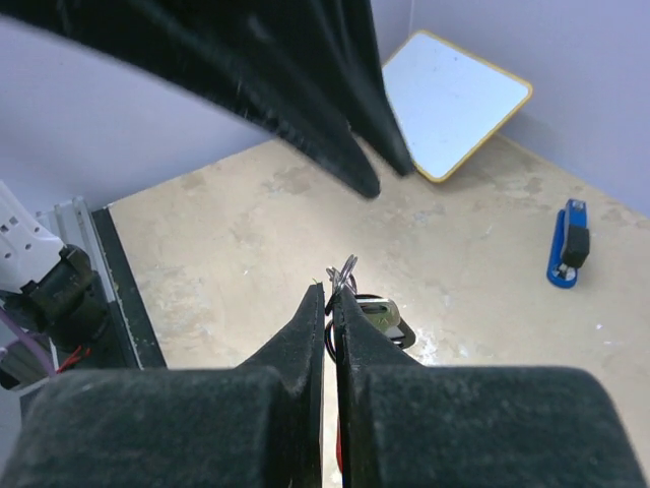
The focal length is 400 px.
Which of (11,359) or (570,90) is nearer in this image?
(11,359)

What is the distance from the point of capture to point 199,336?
0.513 metres

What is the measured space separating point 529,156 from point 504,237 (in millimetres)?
225

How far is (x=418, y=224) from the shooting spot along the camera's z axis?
62.4 centimetres

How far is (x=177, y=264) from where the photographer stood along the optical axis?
597mm

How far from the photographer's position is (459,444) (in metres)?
0.030

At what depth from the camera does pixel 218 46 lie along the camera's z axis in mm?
91

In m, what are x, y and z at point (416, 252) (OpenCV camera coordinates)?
(0.125, 0.005, 0.587)

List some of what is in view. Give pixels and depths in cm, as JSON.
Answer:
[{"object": "blue stapler", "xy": [569, 245], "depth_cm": 50.4}]

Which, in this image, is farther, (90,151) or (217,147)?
(217,147)

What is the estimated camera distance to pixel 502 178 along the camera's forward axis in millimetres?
687

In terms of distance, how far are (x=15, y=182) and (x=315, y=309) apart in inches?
28.83

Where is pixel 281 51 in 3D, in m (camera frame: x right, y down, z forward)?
(-0.012, -0.049, 0.099)

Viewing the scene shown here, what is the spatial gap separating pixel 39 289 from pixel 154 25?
41.6 centimetres

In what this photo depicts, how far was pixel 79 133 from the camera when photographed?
63.4 centimetres

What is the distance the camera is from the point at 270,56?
9.8 cm

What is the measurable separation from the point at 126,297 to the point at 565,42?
758 millimetres

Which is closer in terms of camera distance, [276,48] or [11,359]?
[276,48]
